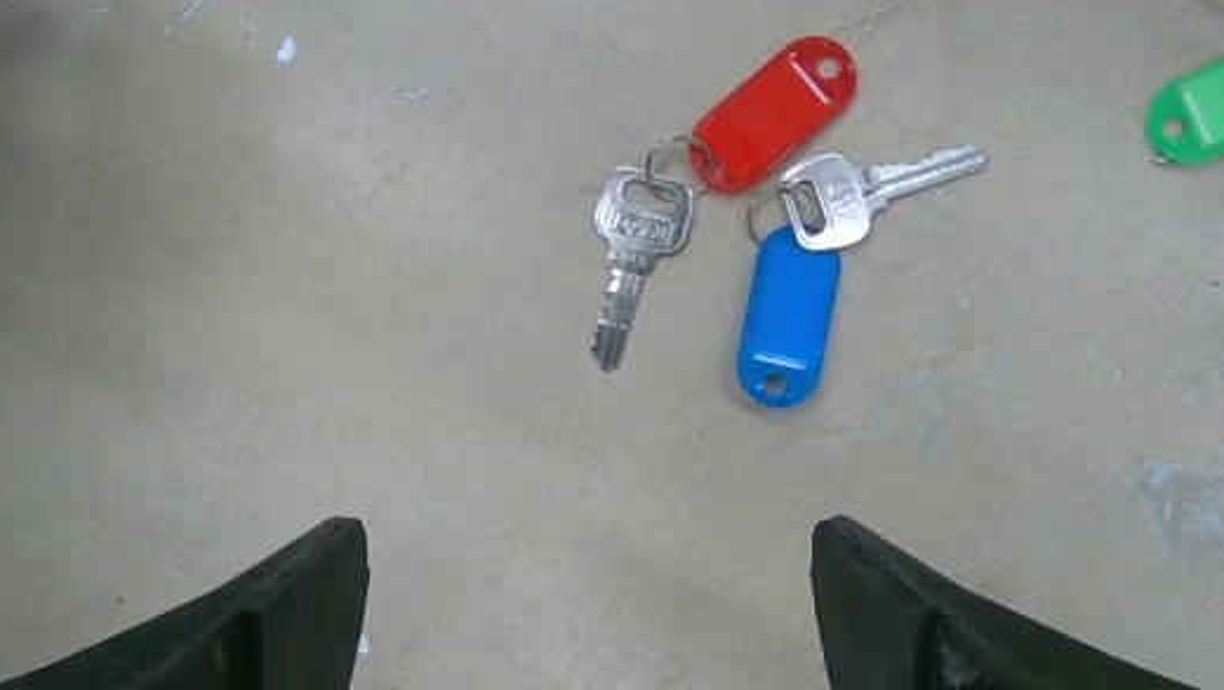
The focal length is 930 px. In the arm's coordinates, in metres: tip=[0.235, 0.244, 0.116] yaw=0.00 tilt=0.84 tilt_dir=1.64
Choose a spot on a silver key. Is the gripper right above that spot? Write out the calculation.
Silver key: at (848, 191)
Where the gripper would land: (623, 475)
Gap right in the picture ≈ 0.059 m
Gap up in the picture ≈ 0.074 m
Picture right, in the arm's axes = (cos(yaw), sin(yaw)) = (cos(0.00), sin(0.00)) = (1.000, 0.000)
Picture up, in the arm's axes = (-sin(yaw), cos(yaw)) = (0.000, 1.000)
Move = gap right · picture right + gap up · picture up = 0.059 · (1.000, 0.000) + 0.074 · (0.000, 1.000) = (0.059, 0.074) m
New position = tip + move = (0.235, 0.244) + (0.059, 0.074) = (0.294, 0.318) m
Distance to move = √(0.059² + 0.074²) = 0.095 m
Lined up (within 0.02 m)? 0.095 ≥ 0.02, so no
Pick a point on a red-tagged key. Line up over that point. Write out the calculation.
Red-tagged key: at (801, 90)
Where the gripper would land: (623, 475)
Gap right in the picture ≈ 0.047 m
Gap up in the picture ≈ 0.099 m
Picture right, in the arm's axes = (cos(yaw), sin(yaw)) = (cos(0.00), sin(0.00)) = (1.000, 0.000)
Picture up, in the arm's axes = (-sin(yaw), cos(yaw)) = (0.000, 1.000)
Move = gap right · picture right + gap up · picture up = 0.047 · (1.000, 0.000) + 0.099 · (0.000, 1.000) = (0.047, 0.099) m
New position = tip + move = (0.235, 0.244) + (0.047, 0.099) = (0.282, 0.343) m
Distance to move = √(0.047² + 0.099²) = 0.110 m
Lined up already (within 0.02 m)? 0.110 ≥ 0.02, so no
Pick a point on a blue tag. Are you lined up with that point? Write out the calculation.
Blue tag: at (796, 283)
Where the gripper would land: (623, 475)
Gap right in the picture ≈ 0.046 m
Gap up in the picture ≈ 0.050 m
Picture right, in the arm's axes = (cos(yaw), sin(yaw)) = (cos(0.00), sin(0.00)) = (1.000, 0.000)
Picture up, in the arm's axes = (-sin(yaw), cos(yaw)) = (0.000, 1.000)
Move = gap right · picture right + gap up · picture up = 0.046 · (1.000, 0.000) + 0.050 · (0.000, 1.000) = (0.046, 0.050) m
New position = tip + move = (0.235, 0.244) + (0.046, 0.050) = (0.281, 0.294) m
Distance to move = √(0.046² + 0.050²) = 0.068 m
Lined up (within 0.02 m)? 0.068 ≥ 0.02, so no
